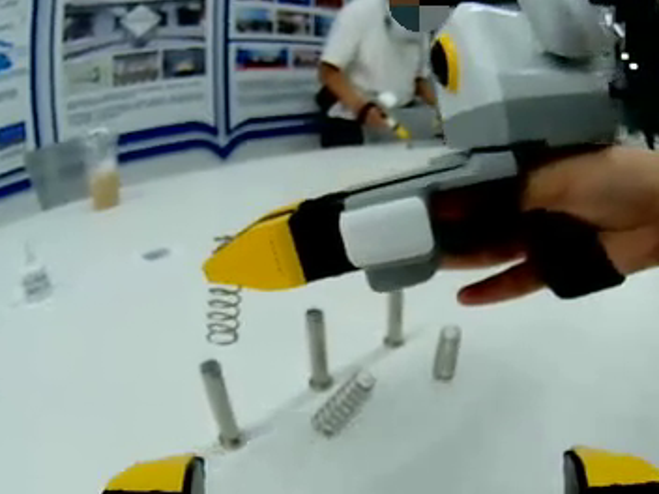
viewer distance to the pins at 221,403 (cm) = 19.8
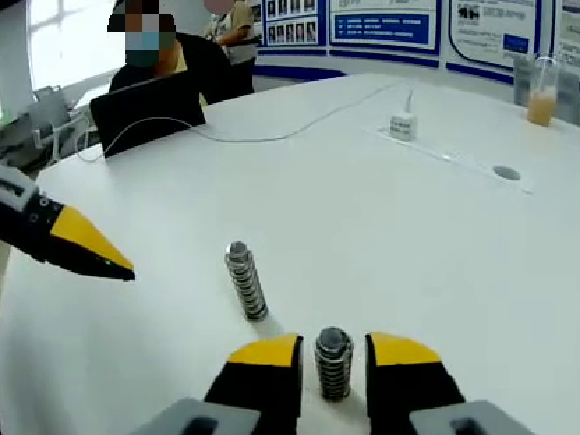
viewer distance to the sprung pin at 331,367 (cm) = 10.6
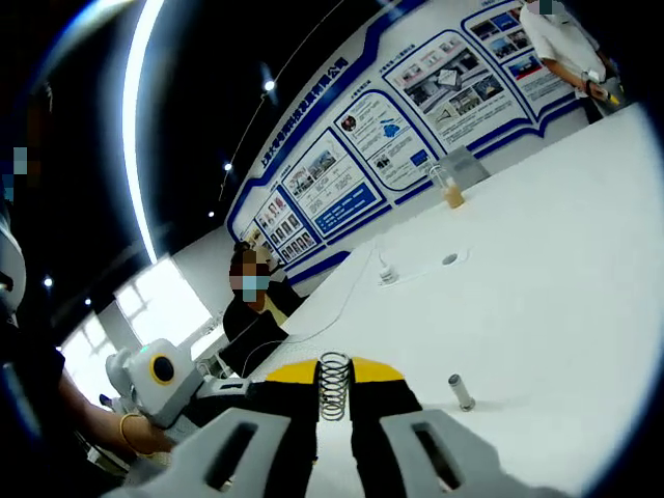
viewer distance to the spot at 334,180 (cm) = 251.1
